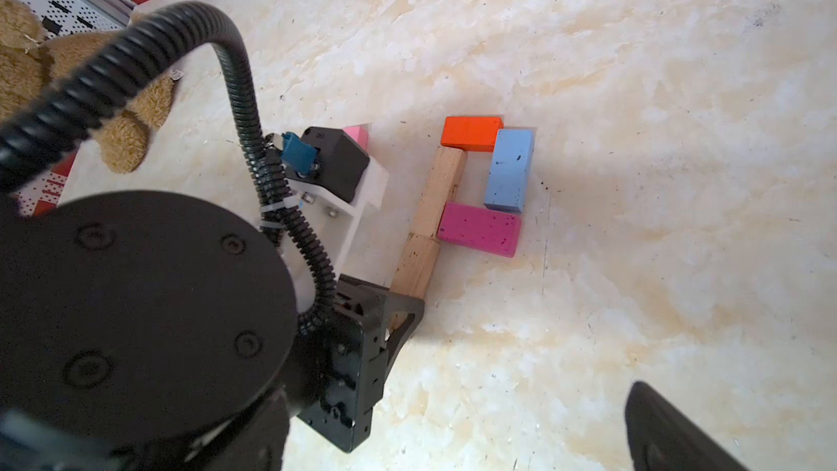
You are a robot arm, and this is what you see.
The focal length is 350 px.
the orange block at (468,131) from fingertips, gripper axes: Right by 0.6 in / up by 0.6 in / forward by 9.0 in
the blue block at (513,144) from fingertips, gripper axes: Right by 1.9 in / up by 0.5 in / forward by 8.1 in
side shift to align with the pink block at (475,227): Right by 0.7 in
jaw tips to the pink block at (475,227) forward along the gripper's pointing direction: 6.7 in
